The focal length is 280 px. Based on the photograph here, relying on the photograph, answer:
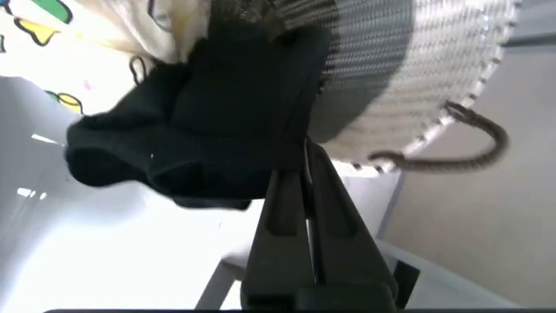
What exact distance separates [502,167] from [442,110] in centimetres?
73.3

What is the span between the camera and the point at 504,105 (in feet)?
2.98

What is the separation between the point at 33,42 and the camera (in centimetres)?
13.5

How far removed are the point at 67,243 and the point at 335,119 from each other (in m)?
0.54

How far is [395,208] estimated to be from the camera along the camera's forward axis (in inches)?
40.58

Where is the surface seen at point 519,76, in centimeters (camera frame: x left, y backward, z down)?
(-80.3, -90.9, -26.5)

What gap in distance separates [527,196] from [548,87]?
35.0 centimetres

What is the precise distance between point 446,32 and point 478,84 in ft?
0.48

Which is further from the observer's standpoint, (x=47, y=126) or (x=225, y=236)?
(x=225, y=236)

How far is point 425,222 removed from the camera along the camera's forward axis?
95.2 centimetres

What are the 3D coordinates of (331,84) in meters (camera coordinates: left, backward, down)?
(-0.114, -0.571, -0.147)

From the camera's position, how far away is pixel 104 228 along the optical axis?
1.815ft

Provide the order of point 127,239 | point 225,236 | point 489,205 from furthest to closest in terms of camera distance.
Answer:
point 489,205 > point 225,236 > point 127,239

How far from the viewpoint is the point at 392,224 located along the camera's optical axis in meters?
1.02

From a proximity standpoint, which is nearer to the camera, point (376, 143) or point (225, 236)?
point (376, 143)

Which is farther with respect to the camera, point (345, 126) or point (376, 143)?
point (345, 126)

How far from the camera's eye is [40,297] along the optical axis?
1.685 ft

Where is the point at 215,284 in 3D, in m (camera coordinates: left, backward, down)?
(0.149, -0.687, 0.313)

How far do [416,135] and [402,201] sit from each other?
803mm

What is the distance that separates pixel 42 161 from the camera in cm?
48.3

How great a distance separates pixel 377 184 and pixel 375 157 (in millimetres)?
768

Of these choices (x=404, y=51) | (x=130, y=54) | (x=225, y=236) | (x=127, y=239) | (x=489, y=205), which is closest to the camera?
(x=130, y=54)

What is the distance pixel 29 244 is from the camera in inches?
19.41
